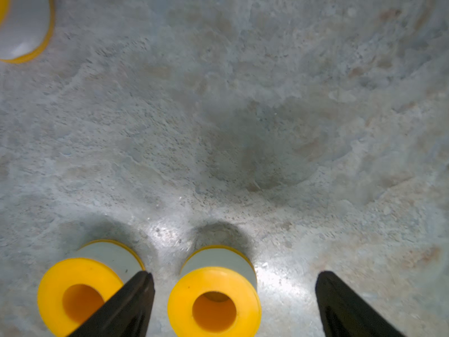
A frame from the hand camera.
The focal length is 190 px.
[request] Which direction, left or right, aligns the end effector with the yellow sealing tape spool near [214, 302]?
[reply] Left.
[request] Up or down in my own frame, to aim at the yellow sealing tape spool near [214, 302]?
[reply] Down.
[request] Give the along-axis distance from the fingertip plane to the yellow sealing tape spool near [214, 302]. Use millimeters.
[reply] 18 mm.
